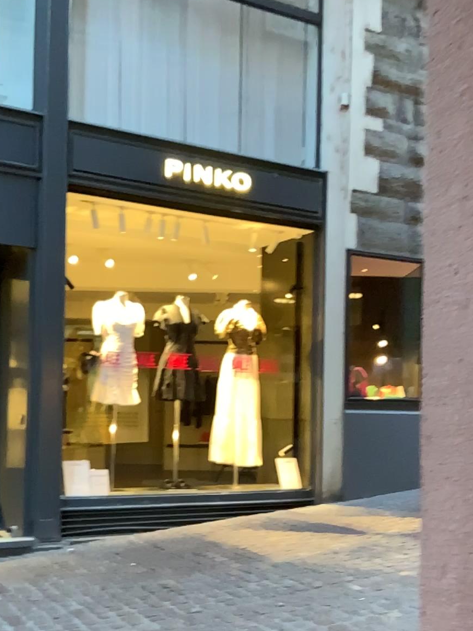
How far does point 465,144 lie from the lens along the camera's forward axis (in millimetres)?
1901

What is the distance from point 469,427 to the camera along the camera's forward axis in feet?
5.95

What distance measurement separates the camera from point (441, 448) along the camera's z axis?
187 centimetres

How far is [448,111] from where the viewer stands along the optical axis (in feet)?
6.35

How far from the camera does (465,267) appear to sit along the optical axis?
1867 mm
